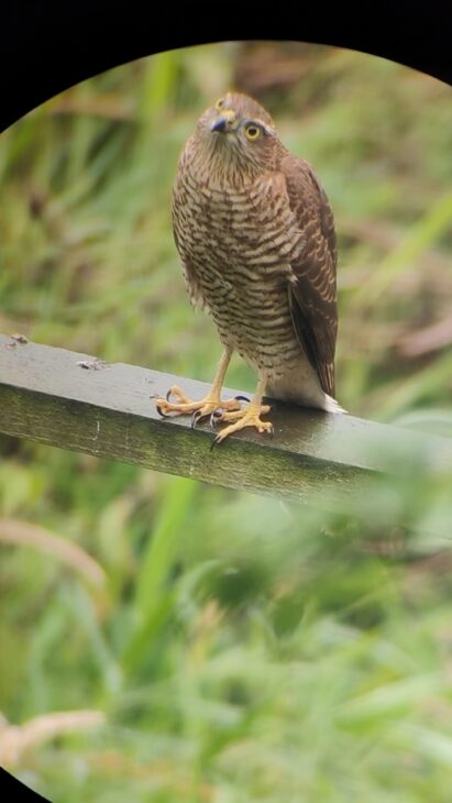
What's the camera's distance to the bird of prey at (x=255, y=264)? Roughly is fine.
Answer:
about 144 centimeters
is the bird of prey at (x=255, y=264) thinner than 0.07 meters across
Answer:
no
